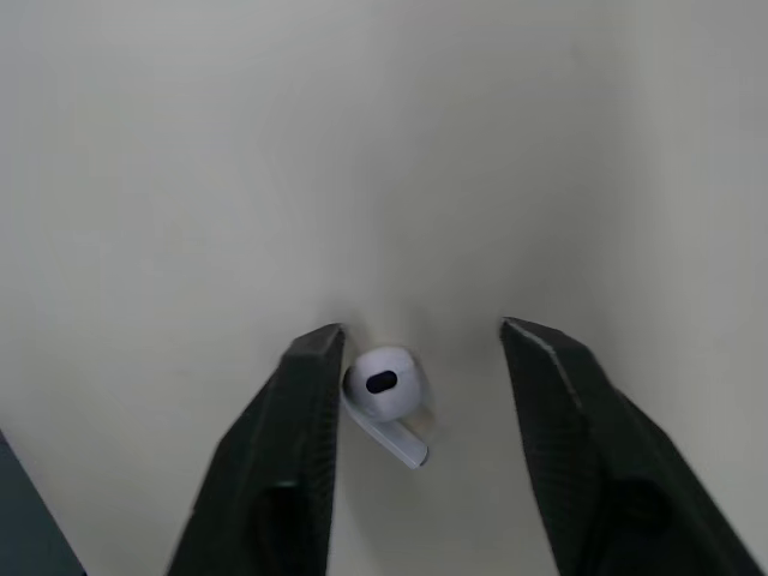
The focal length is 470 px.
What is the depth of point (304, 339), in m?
0.084
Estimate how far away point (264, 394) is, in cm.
7.2
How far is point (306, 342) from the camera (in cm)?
8.3
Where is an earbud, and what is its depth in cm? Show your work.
Location: (382, 383)
Endpoints: (378, 348), (386, 448)
Size in pixels = √((386 - 378)² + (448 - 348)²) = 100 px
Actual size ≈ 2.3 cm
Distance from the camera = focal length × actual size / size in pixels = 470 × 2.3 / 100 = 10.8 cm
